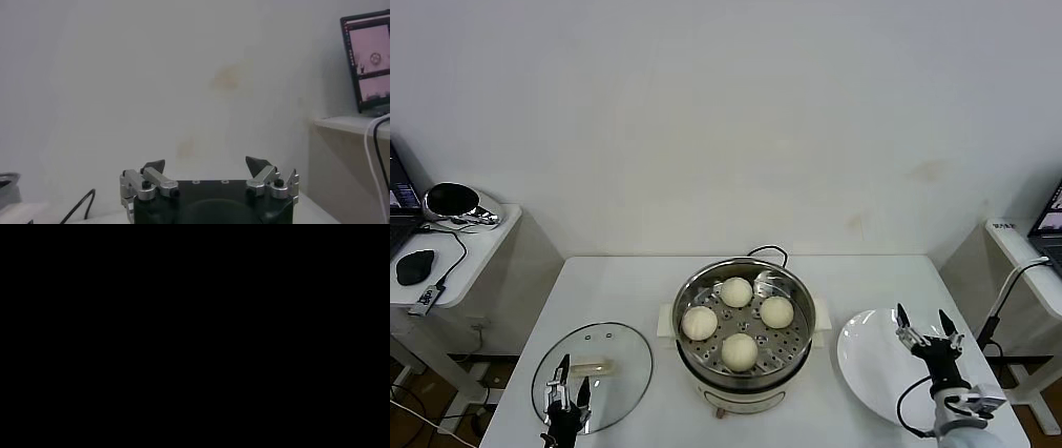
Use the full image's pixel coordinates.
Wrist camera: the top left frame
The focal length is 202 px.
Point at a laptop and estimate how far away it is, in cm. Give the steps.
Position in the image: (367, 61)
Edge pixels: (365, 13), (365, 109)
Apparent size = 109 − 13 = 96 px
Actual size ≈ 26.1 cm
Depth = focal length × actual size / apparent size = 202 × 26.1 / 96 = 54.9 cm
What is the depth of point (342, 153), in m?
0.65
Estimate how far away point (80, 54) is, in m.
0.55
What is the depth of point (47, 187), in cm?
57.4
